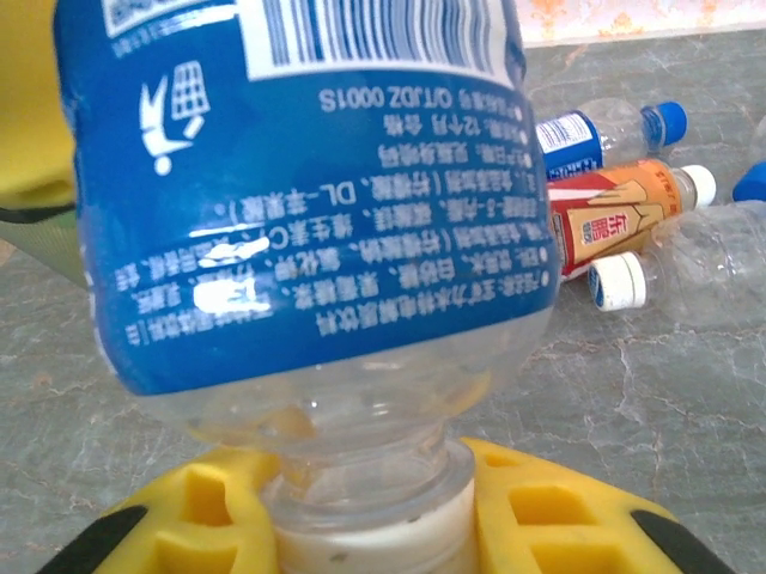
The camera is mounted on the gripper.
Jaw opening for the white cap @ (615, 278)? Approx. 2.8 cm
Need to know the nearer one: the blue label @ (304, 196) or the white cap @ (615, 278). The blue label
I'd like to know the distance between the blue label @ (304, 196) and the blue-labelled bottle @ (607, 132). Approx. 30.9 cm
